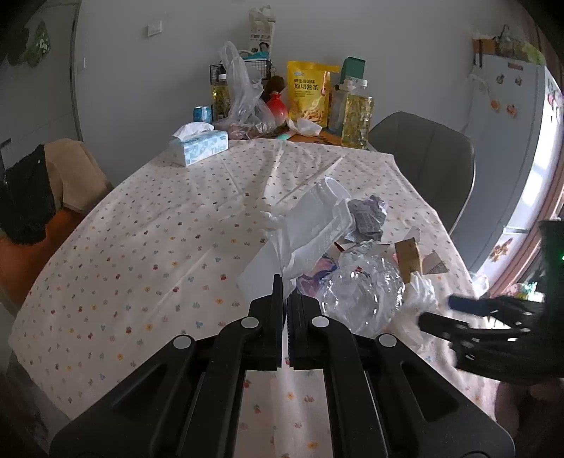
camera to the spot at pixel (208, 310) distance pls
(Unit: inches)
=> Roughly 8 in from the viewpoint.
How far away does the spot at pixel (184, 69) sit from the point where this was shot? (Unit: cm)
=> 83 cm, roughly.
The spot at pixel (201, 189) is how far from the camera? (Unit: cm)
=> 38 cm, roughly.
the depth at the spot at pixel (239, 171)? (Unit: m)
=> 0.45 m from the camera.
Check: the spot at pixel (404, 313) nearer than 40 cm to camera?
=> Yep.
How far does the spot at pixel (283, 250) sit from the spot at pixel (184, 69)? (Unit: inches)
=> 47 in
